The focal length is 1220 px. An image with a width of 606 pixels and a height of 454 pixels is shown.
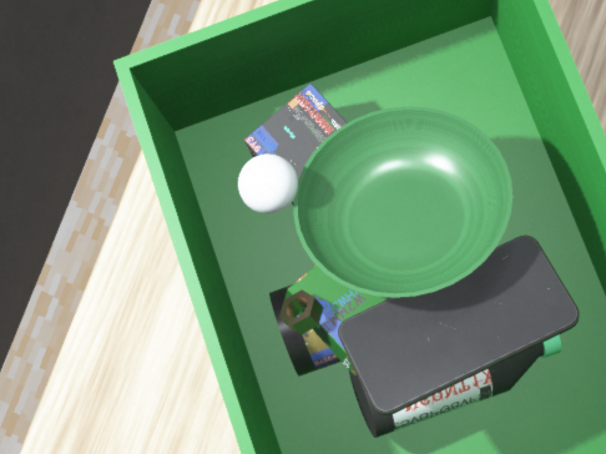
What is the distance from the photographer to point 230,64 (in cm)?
92.9

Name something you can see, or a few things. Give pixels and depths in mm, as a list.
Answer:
- nut (307, 316): 850 mm
- phone (458, 327): 850 mm

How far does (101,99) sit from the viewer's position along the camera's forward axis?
1921 mm

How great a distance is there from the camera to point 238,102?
1.019 metres

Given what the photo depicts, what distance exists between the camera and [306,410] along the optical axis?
976 millimetres

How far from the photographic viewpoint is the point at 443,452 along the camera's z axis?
960 mm

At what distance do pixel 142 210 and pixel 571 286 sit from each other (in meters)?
0.355

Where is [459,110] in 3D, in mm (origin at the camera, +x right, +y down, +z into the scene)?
(129, -96, 1013)

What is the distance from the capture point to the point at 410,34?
1.002 meters

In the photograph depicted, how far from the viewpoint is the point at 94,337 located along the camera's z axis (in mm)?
1007

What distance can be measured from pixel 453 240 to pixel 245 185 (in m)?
0.153

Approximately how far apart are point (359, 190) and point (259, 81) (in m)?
0.143

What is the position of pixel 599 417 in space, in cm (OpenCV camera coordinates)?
(22.8, 14.7, 95.4)

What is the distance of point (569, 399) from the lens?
37.76 inches
